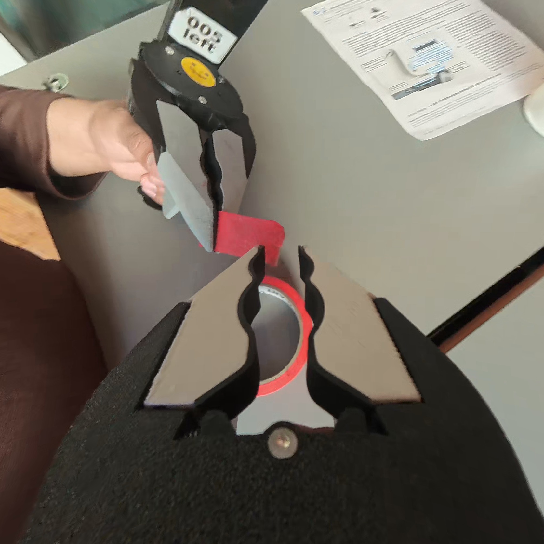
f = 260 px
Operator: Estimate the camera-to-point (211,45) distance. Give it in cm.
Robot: The camera is 19.9 centimetres from point (211,45).
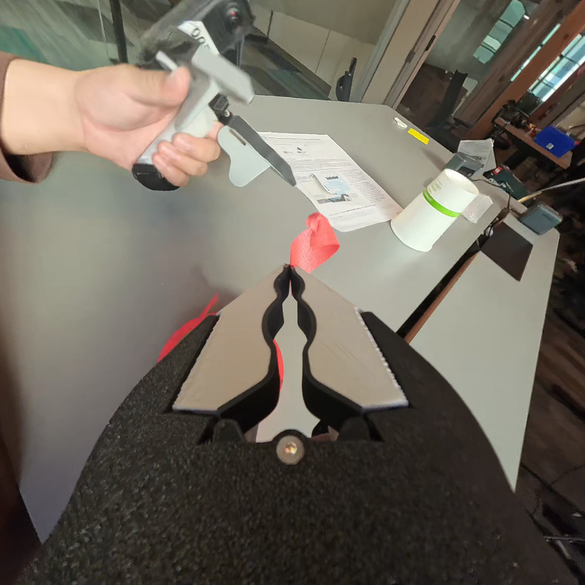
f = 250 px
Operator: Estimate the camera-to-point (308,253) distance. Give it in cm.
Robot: The camera is 15.7 centimetres from point (308,253).
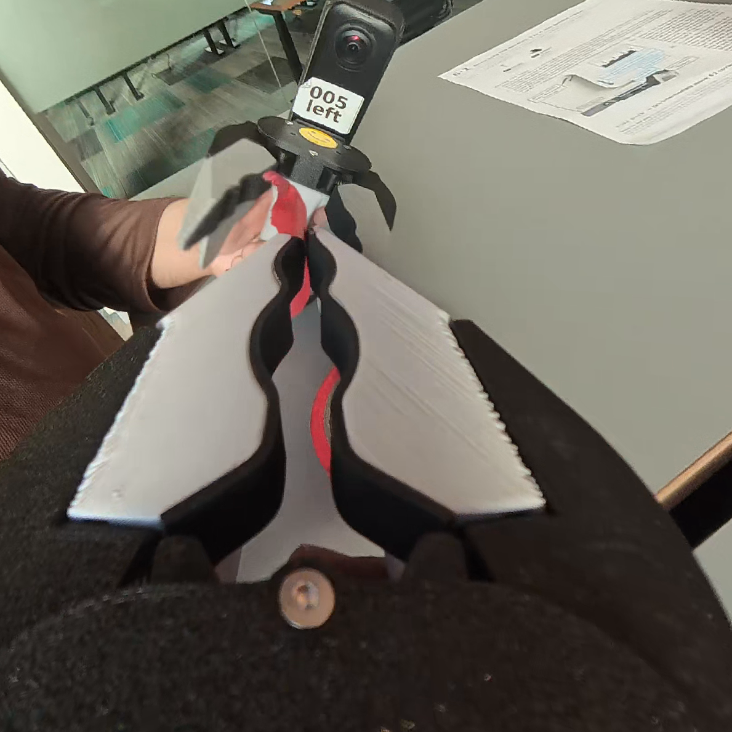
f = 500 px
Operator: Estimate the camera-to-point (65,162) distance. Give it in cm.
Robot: The camera is 167.0 centimetres from point (65,162).
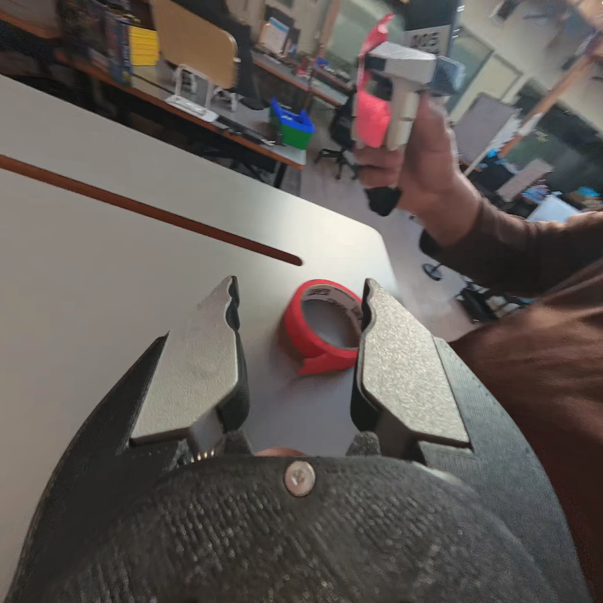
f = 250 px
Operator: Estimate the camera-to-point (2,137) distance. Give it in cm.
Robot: The camera is 25.8 centimetres from point (2,137).
